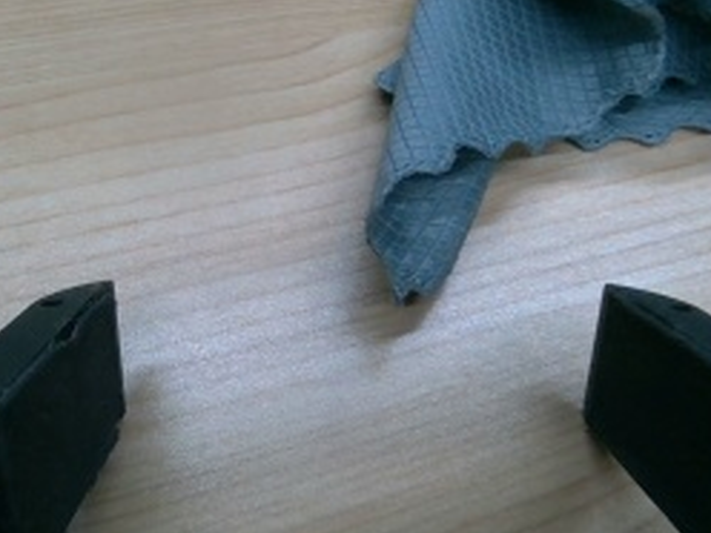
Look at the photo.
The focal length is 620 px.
> Less than 60 mm between the lens and the grey cloth at 606,70?
a: No
b: Yes
a: No
> Find the real distance, not the image one, between pixel 629,402 and the grey cloth at 606,70.
a: 72 mm
b: 35 mm
a: 72 mm
> What's the z-distance of pixel 296,136 from the camera?
a: 269 mm
b: 186 mm
c: 128 mm
c: 128 mm
> how far is pixel 440,113 from pixel 282,118 in real life
a: 37 mm
b: 20 mm
a: 37 mm
> Need to know if pixel 44,488 is further from the camera than pixel 282,118.
a: No
b: Yes
a: No
> Kindly provide the distance between pixel 402,511 and pixel 296,136.
a: 49 mm
b: 75 mm
b: 75 mm
> What distance is there between pixel 187,210 and pixel 44,488?
a: 31 mm
b: 63 mm
b: 63 mm
> Check whether pixel 402,511 lies at a greater depth than pixel 187,210.
a: No
b: Yes
a: No
